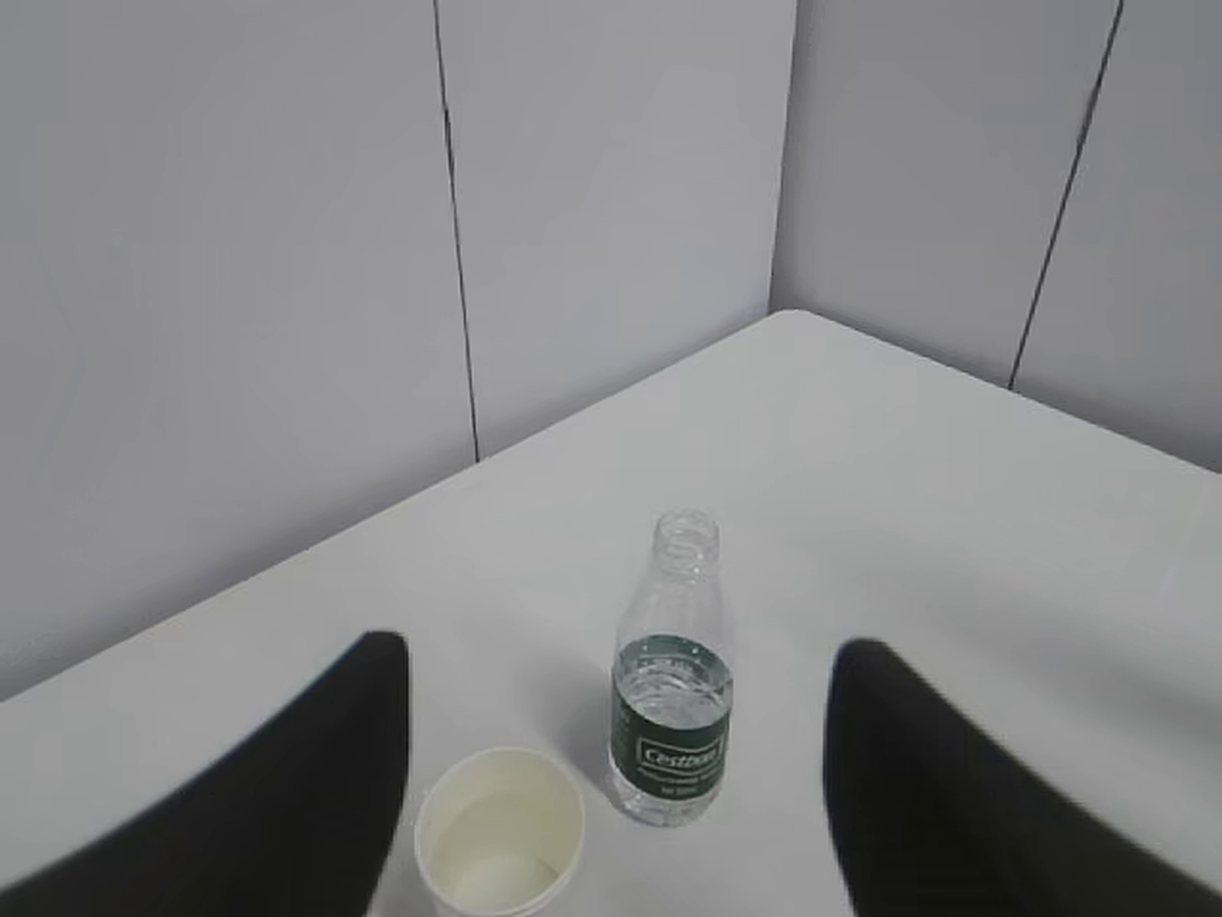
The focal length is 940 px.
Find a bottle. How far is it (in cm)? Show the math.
Position in the image: (673, 702)
Edge pixels: (613, 665), (730, 670)
Size in pixels = sqrt((730 - 613)^2 + (670 - 665)^2) = 117 px
Actual size: about 5.7 cm
Distance = focal length * actual size / size in pixels = 940 * 5.7 / 117 = 45.8 cm
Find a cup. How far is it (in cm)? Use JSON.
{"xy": [503, 816], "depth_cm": 43.6}
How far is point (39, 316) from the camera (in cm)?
50.6
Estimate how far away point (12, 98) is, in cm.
45.8
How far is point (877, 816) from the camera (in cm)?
9.7
